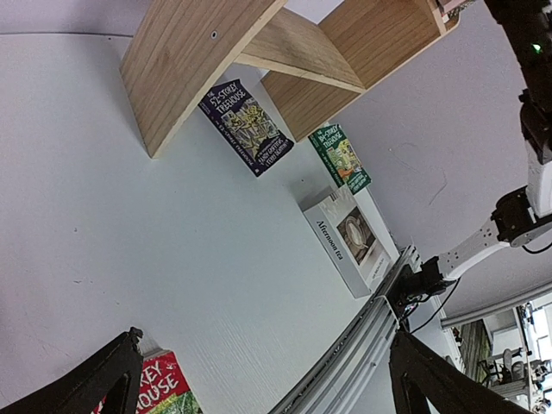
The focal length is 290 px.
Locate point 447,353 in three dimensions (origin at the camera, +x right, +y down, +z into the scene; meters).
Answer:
(0.601, 0.507, 0.771)

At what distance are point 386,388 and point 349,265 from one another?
0.958 feet

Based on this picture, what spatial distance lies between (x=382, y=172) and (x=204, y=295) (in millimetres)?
687

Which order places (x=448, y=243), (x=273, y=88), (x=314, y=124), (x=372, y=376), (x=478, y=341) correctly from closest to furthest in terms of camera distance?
(x=372, y=376)
(x=314, y=124)
(x=273, y=88)
(x=448, y=243)
(x=478, y=341)

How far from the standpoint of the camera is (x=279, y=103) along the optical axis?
703 millimetres

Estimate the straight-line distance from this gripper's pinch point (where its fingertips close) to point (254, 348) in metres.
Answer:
0.329

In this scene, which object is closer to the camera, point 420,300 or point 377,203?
point 420,300

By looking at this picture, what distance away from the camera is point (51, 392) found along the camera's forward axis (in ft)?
0.163

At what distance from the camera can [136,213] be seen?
0.361 m

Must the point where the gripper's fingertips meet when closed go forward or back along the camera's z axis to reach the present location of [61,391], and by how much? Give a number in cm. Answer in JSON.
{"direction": "back", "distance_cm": 4.2}

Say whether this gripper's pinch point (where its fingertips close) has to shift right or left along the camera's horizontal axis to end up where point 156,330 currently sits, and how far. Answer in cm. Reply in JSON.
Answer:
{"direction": "left", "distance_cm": 13.2}

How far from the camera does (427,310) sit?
0.771 meters

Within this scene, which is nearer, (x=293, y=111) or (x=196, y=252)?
(x=196, y=252)

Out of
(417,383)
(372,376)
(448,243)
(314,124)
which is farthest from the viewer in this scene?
(448,243)

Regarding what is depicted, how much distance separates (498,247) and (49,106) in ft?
2.689

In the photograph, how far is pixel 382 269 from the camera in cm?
63.0

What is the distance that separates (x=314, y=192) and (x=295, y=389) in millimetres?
412

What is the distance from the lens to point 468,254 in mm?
523

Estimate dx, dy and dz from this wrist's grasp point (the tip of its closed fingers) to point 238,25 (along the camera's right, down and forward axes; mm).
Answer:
(-29, -230, 166)

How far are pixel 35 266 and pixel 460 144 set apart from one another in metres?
0.939

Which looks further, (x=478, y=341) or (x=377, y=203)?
(x=478, y=341)

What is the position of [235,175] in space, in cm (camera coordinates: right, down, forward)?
(-5.7, -4.6, 51.5)

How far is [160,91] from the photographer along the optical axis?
14.37 inches

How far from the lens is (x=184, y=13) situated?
12.07 inches

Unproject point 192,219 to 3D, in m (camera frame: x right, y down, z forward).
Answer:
(-0.109, 0.025, 0.416)

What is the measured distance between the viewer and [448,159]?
727 mm

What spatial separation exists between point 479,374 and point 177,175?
5058 mm
